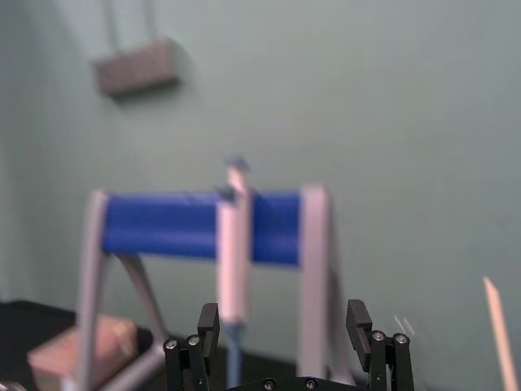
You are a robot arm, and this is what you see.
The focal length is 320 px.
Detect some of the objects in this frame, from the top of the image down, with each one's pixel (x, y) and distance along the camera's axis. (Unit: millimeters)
1. gray wall box: [151, 65], 763 mm
2. wooden stick: [505, 360], 263 mm
3. pink box: [53, 363], 428 mm

